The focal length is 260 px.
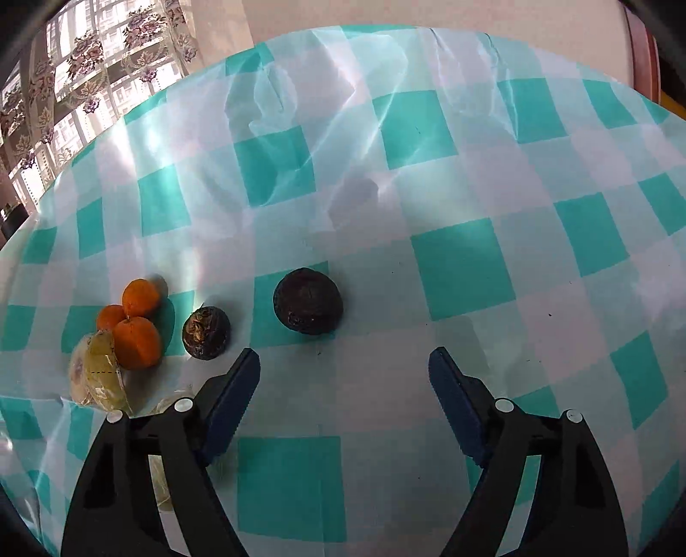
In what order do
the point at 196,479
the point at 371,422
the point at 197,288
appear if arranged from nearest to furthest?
the point at 196,479 → the point at 371,422 → the point at 197,288

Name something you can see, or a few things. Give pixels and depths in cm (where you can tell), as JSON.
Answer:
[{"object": "large dark fruit", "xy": [307, 306], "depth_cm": 14.2}, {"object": "smaller dark fruit", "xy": [206, 332], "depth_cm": 14.6}, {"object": "curtained window", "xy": [76, 77]}, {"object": "wrapped yellow halves", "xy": [101, 377]}]

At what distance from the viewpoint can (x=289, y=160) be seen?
177 mm

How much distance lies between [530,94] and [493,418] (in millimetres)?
231

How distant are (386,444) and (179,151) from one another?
0.790ft

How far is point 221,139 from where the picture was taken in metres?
0.16

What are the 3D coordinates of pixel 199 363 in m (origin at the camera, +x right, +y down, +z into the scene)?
(-0.097, 0.053, 0.153)

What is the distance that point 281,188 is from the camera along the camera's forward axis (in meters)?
0.19

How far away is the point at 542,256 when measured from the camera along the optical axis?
13.5 centimetres

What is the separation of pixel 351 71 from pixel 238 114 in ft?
0.28

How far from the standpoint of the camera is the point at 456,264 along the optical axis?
15.0cm

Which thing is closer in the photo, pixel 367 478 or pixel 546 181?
pixel 367 478

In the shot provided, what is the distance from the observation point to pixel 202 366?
0.15 meters

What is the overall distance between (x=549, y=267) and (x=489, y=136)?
107 mm

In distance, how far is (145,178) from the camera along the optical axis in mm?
168

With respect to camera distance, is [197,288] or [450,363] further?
[197,288]

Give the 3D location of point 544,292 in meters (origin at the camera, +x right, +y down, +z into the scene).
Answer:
(0.123, 0.005, 0.129)

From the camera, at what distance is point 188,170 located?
0.17 meters
